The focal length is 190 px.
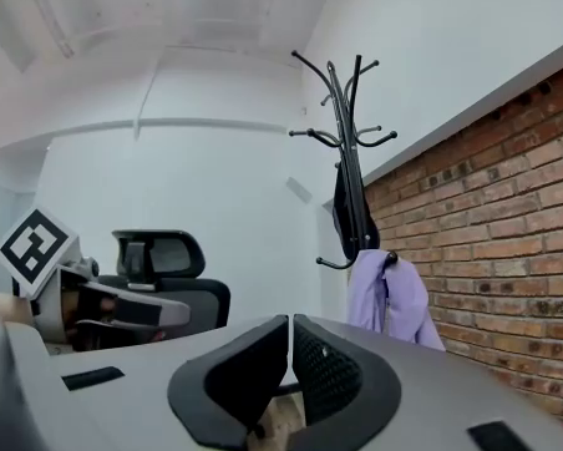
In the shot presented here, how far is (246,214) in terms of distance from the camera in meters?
1.31

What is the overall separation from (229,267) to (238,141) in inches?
37.74

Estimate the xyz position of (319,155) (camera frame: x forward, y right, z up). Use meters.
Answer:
(1.304, 0.275, 0.513)

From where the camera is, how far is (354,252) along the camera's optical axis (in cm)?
45.2

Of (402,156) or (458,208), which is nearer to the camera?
(458,208)

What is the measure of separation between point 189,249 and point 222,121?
3.901ft

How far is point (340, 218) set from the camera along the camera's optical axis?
0.49m

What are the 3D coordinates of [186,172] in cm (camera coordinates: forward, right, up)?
(125.6, -69.1, 38.3)

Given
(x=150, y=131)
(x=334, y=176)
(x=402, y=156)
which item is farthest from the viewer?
(x=150, y=131)

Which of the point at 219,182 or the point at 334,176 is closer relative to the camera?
the point at 334,176

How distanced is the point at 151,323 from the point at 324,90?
1553 mm

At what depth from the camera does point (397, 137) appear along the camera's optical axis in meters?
0.61

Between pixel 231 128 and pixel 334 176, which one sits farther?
pixel 231 128

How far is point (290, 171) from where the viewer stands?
52.36 inches

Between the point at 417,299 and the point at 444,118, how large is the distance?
1.772 ft

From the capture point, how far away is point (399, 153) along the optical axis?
2.041 feet

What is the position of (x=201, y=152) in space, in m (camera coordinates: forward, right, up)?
(1.308, -0.608, 0.549)

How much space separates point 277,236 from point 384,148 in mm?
878

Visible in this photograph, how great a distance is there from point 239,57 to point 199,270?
2057 millimetres

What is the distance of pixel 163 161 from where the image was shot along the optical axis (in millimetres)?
1229

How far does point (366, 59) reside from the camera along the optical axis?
0.71 meters

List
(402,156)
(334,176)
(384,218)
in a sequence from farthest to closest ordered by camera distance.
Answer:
1. (334,176)
2. (384,218)
3. (402,156)

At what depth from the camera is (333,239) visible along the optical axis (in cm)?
126.8
